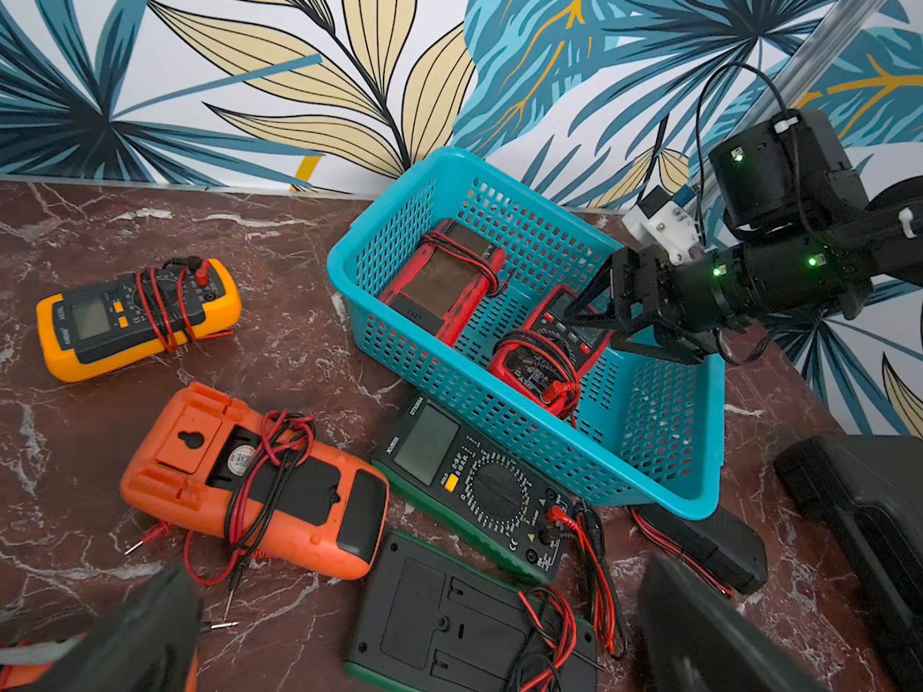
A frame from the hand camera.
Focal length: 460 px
If this photo were printed on thin paper and viewed from the front, which side would the orange multimeter seen at (134, 317) be on, right or left?
Options: right | left
Answer: left
If the camera were rotated 180 degrees about its viewing axis, would the orange multimeter seen at (134, 317) appear to the left of the gripper?
Options: no | yes
Answer: no
To centre the basket seen at (644, 446) in a zoomed-in view, which direction should the view window pan, right or left?
Options: left | right
Answer: right
